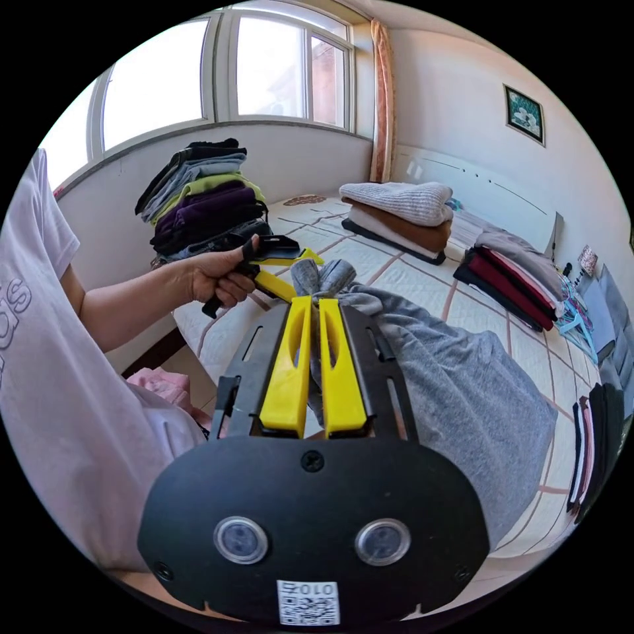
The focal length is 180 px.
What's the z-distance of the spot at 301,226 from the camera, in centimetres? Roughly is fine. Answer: Roughly 61 cm.
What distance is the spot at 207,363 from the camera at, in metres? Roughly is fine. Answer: Roughly 0.31 m.
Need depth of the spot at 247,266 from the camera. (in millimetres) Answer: Roughly 243 mm.
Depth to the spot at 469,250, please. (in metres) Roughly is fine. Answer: Roughly 0.48 m.
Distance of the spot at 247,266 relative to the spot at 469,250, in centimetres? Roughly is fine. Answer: Roughly 69 cm.
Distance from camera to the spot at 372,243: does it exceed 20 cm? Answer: Yes.
